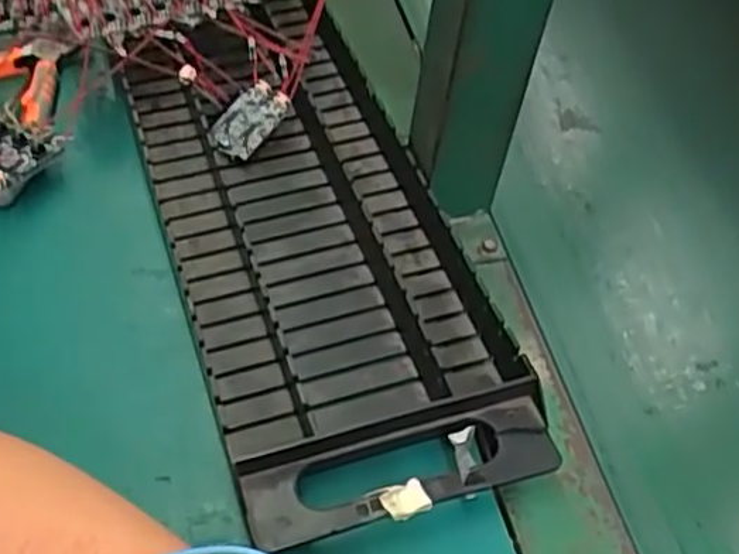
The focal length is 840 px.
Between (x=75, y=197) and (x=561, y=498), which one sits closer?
(x=561, y=498)

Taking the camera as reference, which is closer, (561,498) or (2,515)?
(2,515)

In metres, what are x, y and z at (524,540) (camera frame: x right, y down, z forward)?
(0.066, 0.112, 0.354)

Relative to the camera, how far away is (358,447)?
357 mm

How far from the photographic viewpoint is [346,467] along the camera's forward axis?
368 mm

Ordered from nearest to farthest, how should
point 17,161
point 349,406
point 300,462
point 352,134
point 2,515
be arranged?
point 2,515
point 300,462
point 349,406
point 17,161
point 352,134

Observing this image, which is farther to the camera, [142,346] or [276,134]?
[276,134]

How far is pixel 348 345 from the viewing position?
0.41 metres

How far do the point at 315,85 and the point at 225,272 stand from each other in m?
0.16

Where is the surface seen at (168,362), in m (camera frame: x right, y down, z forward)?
(-0.098, 0.042, 0.402)

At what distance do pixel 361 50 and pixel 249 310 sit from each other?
9.77 inches

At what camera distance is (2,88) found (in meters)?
0.54

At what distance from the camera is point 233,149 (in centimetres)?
48.4

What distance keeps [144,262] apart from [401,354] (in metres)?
0.14

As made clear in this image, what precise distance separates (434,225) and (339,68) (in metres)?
0.14

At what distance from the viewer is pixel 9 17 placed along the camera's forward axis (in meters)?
0.59

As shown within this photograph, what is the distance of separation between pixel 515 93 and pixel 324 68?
0.17m

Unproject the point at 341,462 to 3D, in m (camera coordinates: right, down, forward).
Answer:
(-0.012, 0.081, 0.362)

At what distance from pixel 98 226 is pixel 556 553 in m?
0.29

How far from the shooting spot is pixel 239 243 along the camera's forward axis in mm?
448

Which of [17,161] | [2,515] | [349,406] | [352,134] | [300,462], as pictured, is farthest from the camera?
[352,134]

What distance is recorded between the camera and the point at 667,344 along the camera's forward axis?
0.44m

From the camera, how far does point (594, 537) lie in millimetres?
358
